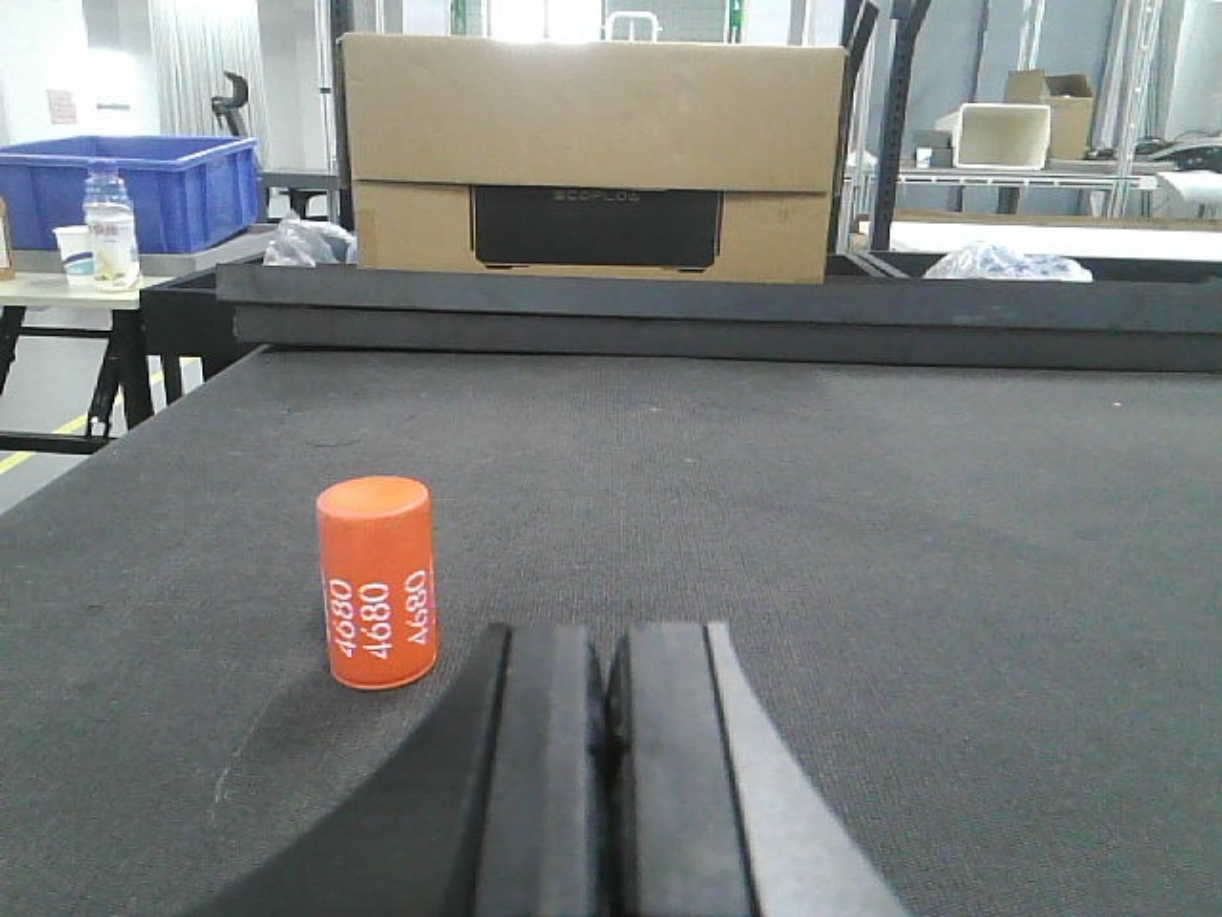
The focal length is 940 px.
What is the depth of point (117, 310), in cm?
133.9
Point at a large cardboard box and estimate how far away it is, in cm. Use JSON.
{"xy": [608, 157], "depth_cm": 88.4}
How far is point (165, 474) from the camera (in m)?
0.632
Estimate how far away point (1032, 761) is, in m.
0.360
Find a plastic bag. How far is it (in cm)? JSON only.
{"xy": [978, 262], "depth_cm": 167.3}
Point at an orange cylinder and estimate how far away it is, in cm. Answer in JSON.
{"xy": [375, 520], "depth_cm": 37.3}
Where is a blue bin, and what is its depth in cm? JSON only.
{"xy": [193, 186], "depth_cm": 151.7}
